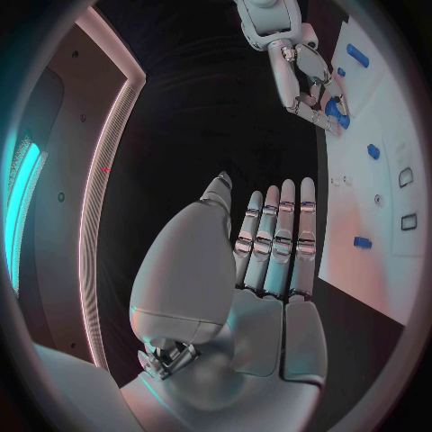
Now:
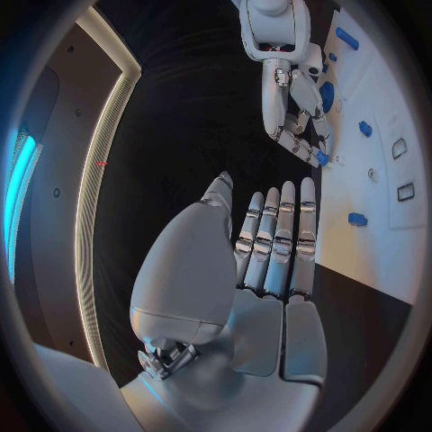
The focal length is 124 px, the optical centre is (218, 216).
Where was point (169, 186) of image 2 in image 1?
[174, 195]
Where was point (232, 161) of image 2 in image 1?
[237, 171]
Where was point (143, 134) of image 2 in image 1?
[148, 141]
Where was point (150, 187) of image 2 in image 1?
[155, 195]
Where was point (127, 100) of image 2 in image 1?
[132, 106]
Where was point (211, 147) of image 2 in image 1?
[216, 156]
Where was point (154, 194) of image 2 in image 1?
[159, 203]
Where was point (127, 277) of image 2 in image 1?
[130, 283]
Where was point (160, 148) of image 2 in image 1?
[165, 157]
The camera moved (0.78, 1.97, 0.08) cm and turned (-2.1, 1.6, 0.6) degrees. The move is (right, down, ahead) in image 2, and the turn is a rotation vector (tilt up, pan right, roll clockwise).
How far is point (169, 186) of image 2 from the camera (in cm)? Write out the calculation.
Same point in image 1: (174, 195)
Lens distortion: too large to triangulate
Depth ~ 70.1 cm
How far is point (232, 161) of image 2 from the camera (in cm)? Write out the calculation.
Same point in image 1: (237, 171)
Lens distortion: too large to triangulate
Depth ~ 62.9 cm
